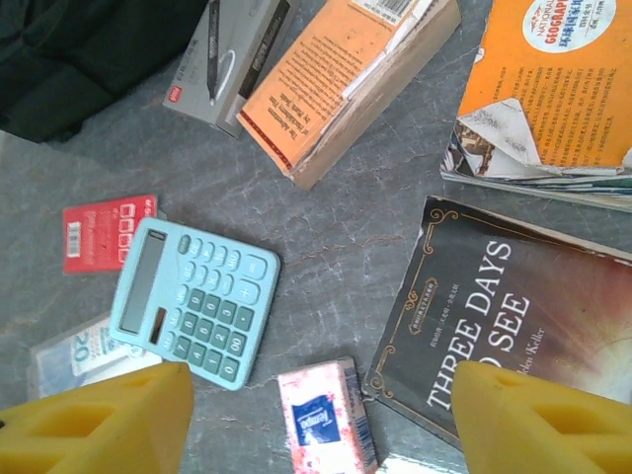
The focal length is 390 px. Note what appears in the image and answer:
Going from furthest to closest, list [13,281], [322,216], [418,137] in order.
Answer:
[13,281] → [322,216] → [418,137]

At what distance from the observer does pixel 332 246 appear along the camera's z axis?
12.10 inches

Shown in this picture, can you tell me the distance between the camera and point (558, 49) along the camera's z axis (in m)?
0.24

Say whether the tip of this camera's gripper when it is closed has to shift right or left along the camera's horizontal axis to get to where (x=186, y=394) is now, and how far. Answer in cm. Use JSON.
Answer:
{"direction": "left", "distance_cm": 3.2}

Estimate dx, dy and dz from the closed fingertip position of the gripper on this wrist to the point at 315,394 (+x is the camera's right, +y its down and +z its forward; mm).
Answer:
(-3, 74, 169)

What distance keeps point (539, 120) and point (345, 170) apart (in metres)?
0.14

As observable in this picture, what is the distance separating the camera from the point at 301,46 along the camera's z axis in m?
0.33

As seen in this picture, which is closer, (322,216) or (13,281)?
(322,216)

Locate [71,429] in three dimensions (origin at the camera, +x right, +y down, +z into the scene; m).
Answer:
(-0.046, 0.036, 0.071)

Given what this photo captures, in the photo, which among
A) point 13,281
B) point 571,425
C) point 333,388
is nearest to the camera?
point 571,425

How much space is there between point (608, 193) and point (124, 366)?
17.10 inches

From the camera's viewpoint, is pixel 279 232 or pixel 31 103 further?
pixel 31 103

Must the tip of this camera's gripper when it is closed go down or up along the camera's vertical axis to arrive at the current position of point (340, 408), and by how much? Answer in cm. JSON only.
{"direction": "down", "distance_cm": 8.0}

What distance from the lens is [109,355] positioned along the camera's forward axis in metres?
0.40

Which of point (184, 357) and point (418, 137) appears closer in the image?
point (418, 137)

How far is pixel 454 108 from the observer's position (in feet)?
0.92

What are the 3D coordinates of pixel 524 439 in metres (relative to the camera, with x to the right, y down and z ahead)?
(0.033, 0.033, 0.061)

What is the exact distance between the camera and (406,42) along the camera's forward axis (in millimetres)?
275

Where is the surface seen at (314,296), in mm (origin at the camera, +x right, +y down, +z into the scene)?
(-4, 50, 307)

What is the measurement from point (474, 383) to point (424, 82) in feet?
0.87

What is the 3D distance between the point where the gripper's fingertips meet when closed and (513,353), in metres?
0.18

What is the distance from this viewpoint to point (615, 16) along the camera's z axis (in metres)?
0.23

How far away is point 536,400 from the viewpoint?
0.07 m

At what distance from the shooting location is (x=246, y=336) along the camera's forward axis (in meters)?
0.32

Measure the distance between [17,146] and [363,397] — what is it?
664 mm

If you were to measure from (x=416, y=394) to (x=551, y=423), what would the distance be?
19.2 cm

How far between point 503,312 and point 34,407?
227mm
